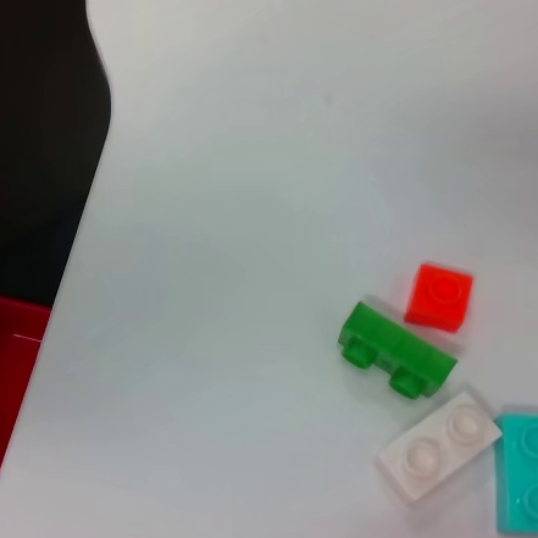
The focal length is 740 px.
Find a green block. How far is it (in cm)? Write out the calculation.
Pixel: (375, 340)
Endpoints: (344, 326), (440, 384)
Apparent size = √((440 − 344)² + (384 − 326)²) = 112 px
Actual size ≈ 3.0 cm
Distance from the camera = focal length × actual size ÷ apparent size = 740 × 3.0 ÷ 112 = 19.8 cm
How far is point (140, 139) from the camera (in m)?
0.25
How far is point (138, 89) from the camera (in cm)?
25.5
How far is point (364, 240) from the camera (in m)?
0.23
